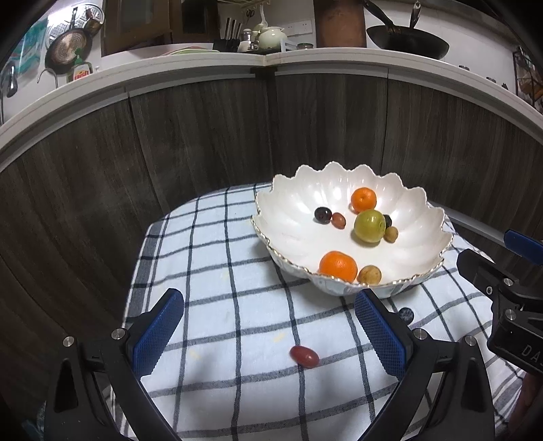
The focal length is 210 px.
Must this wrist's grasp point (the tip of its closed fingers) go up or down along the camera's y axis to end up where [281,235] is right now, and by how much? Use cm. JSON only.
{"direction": "up", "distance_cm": 2.8}

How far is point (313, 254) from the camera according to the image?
280 millimetres

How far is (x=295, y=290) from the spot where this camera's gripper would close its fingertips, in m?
0.124

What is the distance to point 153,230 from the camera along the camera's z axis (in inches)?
13.85

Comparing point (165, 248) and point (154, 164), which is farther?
point (154, 164)

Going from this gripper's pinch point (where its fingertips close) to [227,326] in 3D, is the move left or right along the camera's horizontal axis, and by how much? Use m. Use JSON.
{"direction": "left", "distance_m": 0.045}

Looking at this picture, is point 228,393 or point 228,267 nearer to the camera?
point 228,393

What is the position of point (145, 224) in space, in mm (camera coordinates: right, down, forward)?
(-285, -14, 422)

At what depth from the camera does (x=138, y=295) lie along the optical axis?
237 mm

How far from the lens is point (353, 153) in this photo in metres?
0.534

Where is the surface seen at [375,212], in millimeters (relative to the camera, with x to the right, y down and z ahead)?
(149, -26, 265)

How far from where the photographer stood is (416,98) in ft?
1.099

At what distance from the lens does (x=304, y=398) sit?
14.1 cm

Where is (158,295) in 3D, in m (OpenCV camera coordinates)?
(-0.146, 0.086, 0.240)

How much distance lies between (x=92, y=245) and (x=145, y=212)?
148 millimetres

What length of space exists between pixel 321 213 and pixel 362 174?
0.127 m

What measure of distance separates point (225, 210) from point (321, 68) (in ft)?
1.542

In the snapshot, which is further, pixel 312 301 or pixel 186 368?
pixel 312 301

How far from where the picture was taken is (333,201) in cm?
36.7

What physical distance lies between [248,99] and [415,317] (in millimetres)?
654

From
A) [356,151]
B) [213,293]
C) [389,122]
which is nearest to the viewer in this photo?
[213,293]

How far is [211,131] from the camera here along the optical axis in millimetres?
487

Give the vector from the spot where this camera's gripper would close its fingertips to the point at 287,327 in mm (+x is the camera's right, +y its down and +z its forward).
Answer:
(20, 68, 75)

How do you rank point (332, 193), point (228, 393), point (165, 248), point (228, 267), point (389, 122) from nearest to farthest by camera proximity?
point (228, 393), point (228, 267), point (165, 248), point (332, 193), point (389, 122)

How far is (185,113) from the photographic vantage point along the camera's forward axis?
40.4cm

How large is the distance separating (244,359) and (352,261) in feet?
0.513

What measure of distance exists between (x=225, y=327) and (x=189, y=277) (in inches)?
3.69
